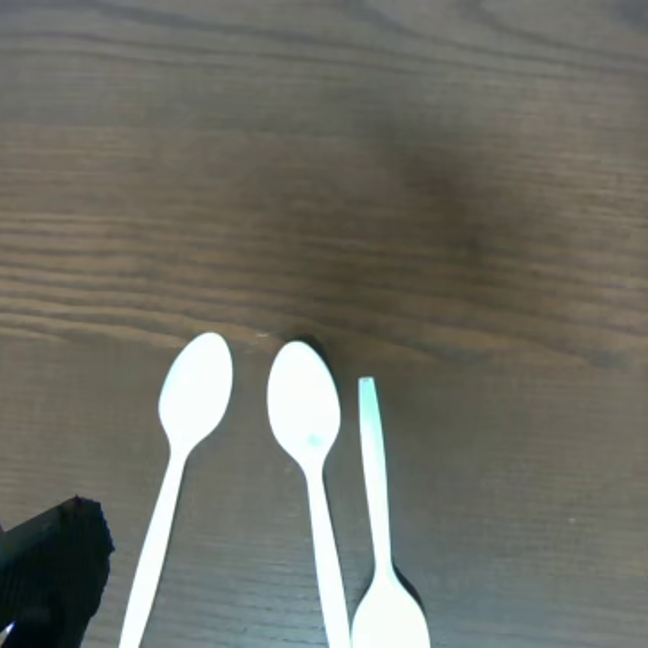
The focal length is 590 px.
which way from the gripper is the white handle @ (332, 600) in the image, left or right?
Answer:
left
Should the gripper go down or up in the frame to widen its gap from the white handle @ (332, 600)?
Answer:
up
